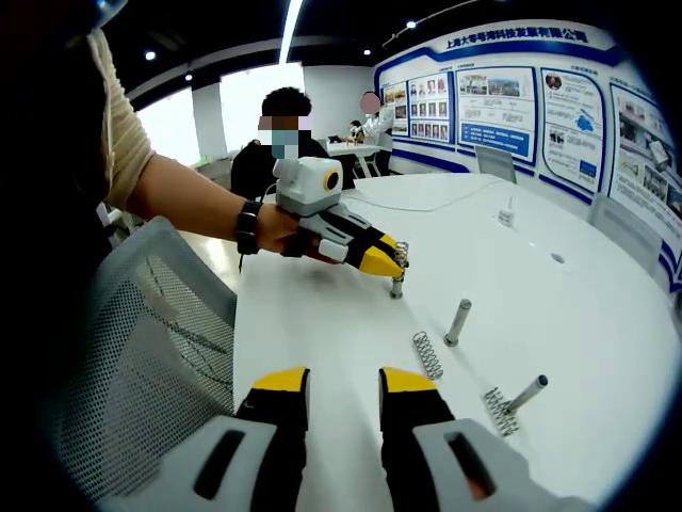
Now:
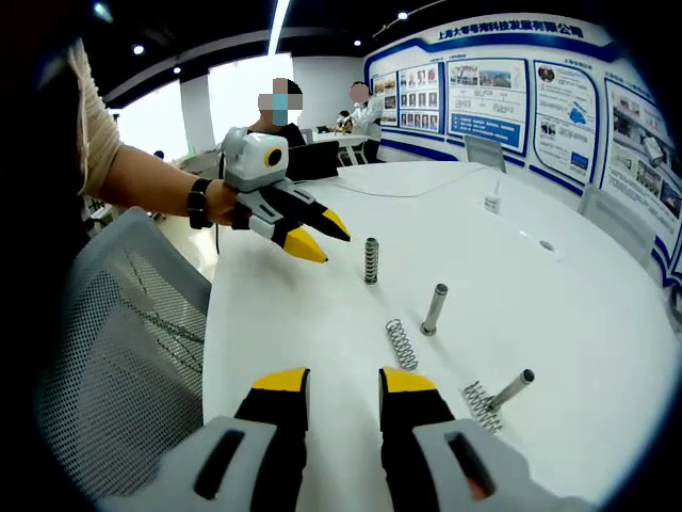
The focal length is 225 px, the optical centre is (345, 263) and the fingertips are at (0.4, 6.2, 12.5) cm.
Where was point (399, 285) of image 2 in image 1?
[423, 299]
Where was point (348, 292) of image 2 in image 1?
[376, 306]
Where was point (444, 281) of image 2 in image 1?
[468, 296]
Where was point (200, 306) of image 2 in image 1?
[226, 317]
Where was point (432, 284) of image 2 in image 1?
[456, 299]
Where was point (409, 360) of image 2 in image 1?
[435, 369]
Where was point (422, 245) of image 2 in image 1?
[443, 260]
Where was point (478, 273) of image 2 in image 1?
[496, 287]
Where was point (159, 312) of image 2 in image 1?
[182, 321]
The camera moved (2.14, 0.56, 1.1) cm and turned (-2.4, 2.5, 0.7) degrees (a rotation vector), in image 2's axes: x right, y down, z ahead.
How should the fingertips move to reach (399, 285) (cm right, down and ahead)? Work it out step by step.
Same point in image 1: (423, 299)
Lens distortion: too large to triangulate
Depth: about 26.7 cm
Right of the camera: about 6.6 cm
Down from the camera: about 2.6 cm
From the fingertips = (right, down, depth) - fingertips = (6.6, 2.6, 26.7) - (0.4, 6.2, 12.5) = (6.2, -3.6, 14.2) cm
Between the fingers? no
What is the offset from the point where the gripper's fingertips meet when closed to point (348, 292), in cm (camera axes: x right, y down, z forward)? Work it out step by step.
Same point in image 1: (376, 306)
Lens distortion: small
With the camera's turn undone = (376, 306) rotated by (2.4, -2.5, -0.7) degrees = (366, 296)
Shift in x = 366 - 348 = 18 px
Pixels from centre = 366 - 345 = 21 px
Depth = (focal length * move right - pixels from centre * move ahead) / shift = (225 * 2.14 - 21 * 1.1) / 18 = (481.5 - 23.1) / 18 = 458.4 / 18 = 25.5 cm
Right of the camera = (x - centre x) * depth / focal length = (348 - 345) * 25.5 / 225 = 0.3 cm
Down from the camera = (y - centre y) * depth / focal length = (292 - 263) * 25.5 / 225 = 3.3 cm
From the fingertips = (right, down, depth) - fingertips = (0.3, 3.3, 25.5) - (0.4, 6.2, 12.5) = (-0.1, -2.9, 13.0) cm
Between the fingers? no
